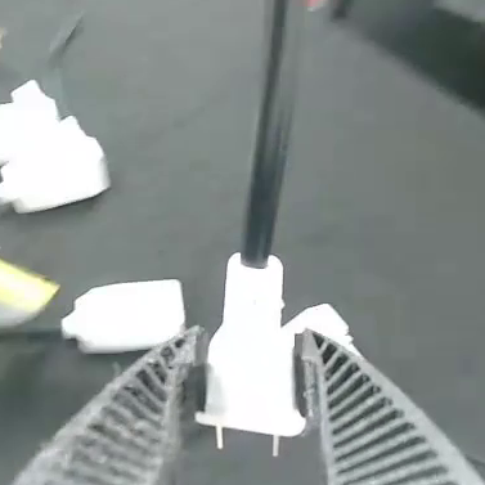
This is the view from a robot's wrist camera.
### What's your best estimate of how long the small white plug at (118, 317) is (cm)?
6.2 cm

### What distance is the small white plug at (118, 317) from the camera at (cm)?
30.6 cm

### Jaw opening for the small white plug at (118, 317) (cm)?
3.6 cm

